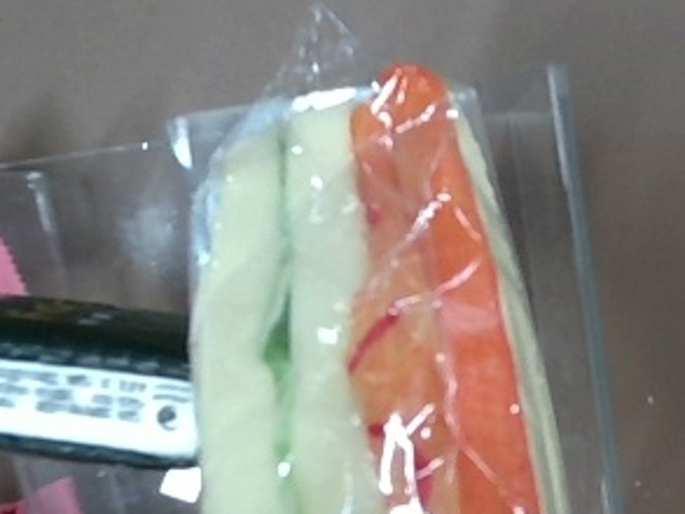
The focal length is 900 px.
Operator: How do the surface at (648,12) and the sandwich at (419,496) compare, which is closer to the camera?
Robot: the sandwich at (419,496)
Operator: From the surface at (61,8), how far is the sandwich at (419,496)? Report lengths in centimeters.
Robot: 27.6 cm
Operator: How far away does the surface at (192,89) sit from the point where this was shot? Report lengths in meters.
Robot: 0.337 m
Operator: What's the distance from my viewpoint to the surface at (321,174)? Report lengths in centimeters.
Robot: 14.9 cm
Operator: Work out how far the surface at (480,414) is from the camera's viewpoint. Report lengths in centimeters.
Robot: 12.0 cm
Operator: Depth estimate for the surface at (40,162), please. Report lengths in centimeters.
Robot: 34.8 cm
